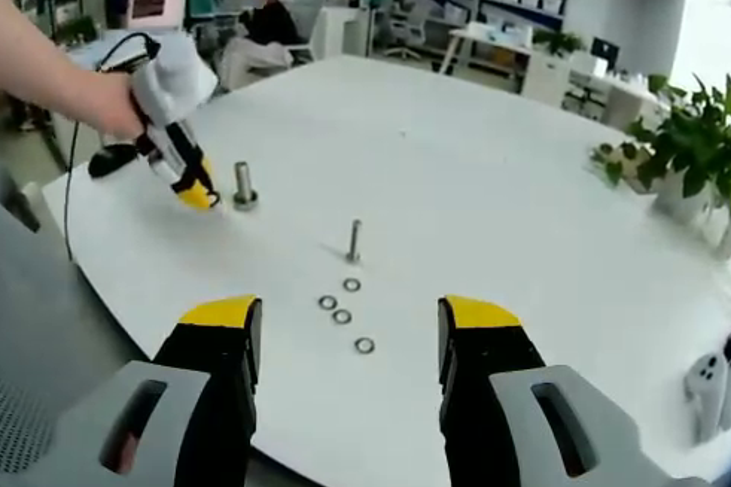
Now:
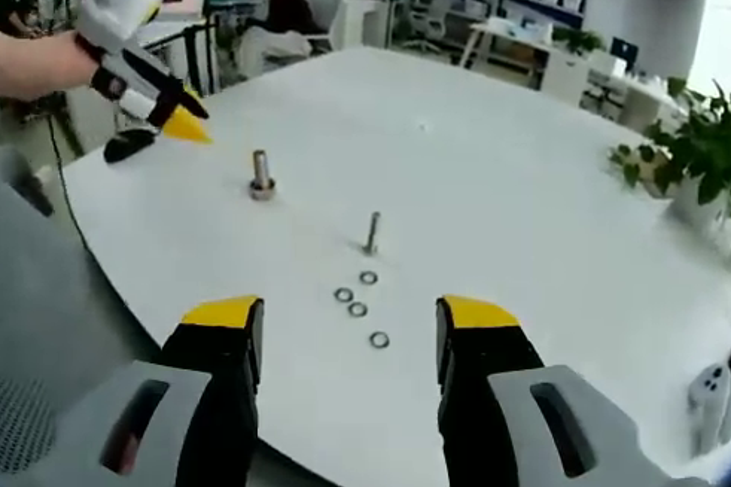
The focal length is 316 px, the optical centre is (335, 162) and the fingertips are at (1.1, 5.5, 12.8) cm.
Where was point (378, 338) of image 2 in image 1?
[364, 344]
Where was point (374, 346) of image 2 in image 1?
[360, 352]
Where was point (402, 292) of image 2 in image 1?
[386, 298]
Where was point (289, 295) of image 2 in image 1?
[275, 304]
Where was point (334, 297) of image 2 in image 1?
[318, 304]
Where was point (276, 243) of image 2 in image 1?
[260, 253]
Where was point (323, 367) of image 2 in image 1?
[311, 373]
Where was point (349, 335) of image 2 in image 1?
[334, 342]
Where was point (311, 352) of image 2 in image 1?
[299, 359]
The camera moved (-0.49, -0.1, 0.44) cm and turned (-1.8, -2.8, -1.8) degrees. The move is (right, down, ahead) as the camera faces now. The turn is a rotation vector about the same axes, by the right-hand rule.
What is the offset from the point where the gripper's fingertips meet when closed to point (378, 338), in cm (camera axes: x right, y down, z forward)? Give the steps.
In image 1: (364, 344)
Lens distortion: too large to triangulate
Estimated depth ≈ 26.0 cm
Right of the camera ≈ 4.1 cm
Down from the camera ≈ 16.5 cm
Offset = (right, down, depth) − fingertips = (4.1, 16.5, 26.0) − (1.1, 5.5, 12.8) = (3.0, 11.0, 13.2) cm
Between the fingers? no
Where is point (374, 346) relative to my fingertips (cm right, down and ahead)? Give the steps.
In image 1: (360, 352)
Lens distortion: too large to triangulate
Estimated depth ≈ 25.3 cm
Right of the camera ≈ 3.6 cm
Down from the camera ≈ 16.9 cm
Offset = (right, down, depth) − fingertips = (3.6, 16.9, 25.3) − (1.1, 5.5, 12.8) = (2.5, 11.4, 12.5) cm
Between the fingers? no
